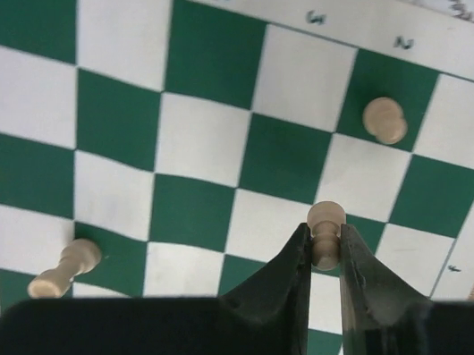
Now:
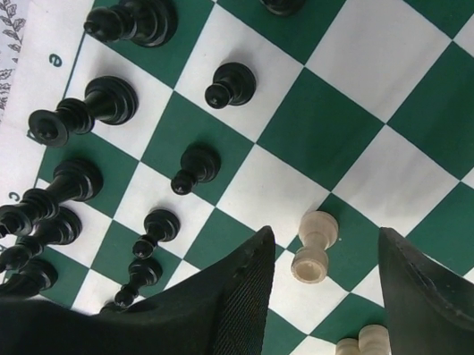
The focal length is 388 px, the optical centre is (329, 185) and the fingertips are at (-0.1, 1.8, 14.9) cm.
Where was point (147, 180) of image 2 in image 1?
out of view
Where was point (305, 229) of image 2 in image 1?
[62, 258]
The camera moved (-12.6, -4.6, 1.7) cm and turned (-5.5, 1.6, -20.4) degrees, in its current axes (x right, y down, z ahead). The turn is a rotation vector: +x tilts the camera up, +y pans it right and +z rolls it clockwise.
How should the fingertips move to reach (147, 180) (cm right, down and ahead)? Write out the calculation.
Match in image 1: out of view, so can't triangulate
Estimated depth ≈ 16.8 cm
Right of the camera = (x - centre x) × depth / focal length = (147 - 329) × 16.8 / 388 = -7.9 cm
Down from the camera = (y - centre y) × depth / focal length = (180 - 185) × 16.8 / 388 = -0.2 cm
Offset = (right, down, depth) - fingertips = (-7.9, -0.2, 16.8) - (-0.1, 1.8, 14.9) = (-7.8, -2.0, 1.9) cm
Between the fingers? no
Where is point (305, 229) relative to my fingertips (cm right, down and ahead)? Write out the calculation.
Match in image 1: (62, 258)
Lens distortion: small
Corrected for the turn = (62, 258) rotated by (5.5, -1.6, 20.4) degrees = (44, 121)
Parallax in x = 44 - 305 = -261 px
Pixels from centre = 44 - 329 = -285 px
Depth = (focal length × move right - pixels from centre × move ahead) / parallax = (388 × (-12.6) - (-285) × 1.7) / (-261) = (-4888.8 - (-484.5)) / (-261) = -4404.3 / (-261) = 16.9 cm
Right of the camera = (x - centre x) × depth / focal length = (305 - 329) × 16.9 / 388 = -1.0 cm
Down from the camera = (y - centre y) × depth / focal length = (229 - 185) × 16.9 / 388 = 1.9 cm
Offset = (right, down, depth) - fingertips = (-1.0, 1.9, 16.9) - (-0.1, 1.8, 14.9) = (-0.9, 0.1, 2.0) cm
Between the fingers? maybe
